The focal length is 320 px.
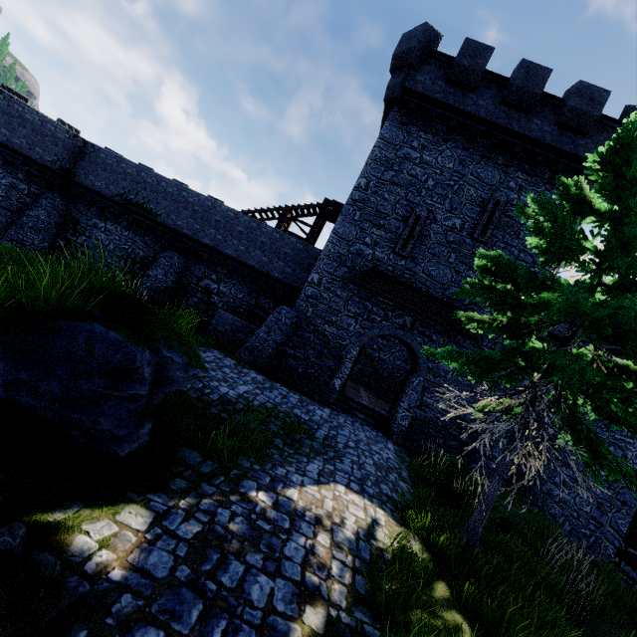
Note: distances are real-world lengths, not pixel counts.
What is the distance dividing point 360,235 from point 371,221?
0.82 m

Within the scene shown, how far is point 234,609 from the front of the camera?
9.76 ft

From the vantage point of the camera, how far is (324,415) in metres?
11.6

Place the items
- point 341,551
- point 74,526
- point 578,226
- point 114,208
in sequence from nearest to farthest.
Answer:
point 74,526
point 341,551
point 578,226
point 114,208

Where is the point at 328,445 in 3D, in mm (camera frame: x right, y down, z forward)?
(299, 3626, 9102)

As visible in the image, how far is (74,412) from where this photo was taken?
3637mm

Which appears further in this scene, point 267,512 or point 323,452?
point 323,452

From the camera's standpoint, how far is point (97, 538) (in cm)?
300

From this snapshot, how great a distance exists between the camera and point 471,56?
13.7 meters

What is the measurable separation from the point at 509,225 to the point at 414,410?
9.21 meters

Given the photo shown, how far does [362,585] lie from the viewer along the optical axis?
13.5ft

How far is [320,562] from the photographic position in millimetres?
4148

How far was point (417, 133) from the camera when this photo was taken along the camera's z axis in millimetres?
14695

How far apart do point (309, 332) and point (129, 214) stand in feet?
44.7

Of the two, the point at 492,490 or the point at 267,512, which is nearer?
the point at 267,512

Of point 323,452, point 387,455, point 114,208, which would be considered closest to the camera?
point 323,452

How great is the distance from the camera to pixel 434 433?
542 inches

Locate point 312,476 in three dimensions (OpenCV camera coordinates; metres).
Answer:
(-0.13, 3.21, 6.48)

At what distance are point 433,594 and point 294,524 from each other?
2.27 meters

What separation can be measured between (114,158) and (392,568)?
23850 millimetres

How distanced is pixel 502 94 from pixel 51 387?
1855 centimetres

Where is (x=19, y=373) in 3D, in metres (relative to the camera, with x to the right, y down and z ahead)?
(-3.28, 0.61, 3.49)

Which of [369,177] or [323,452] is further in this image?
[369,177]
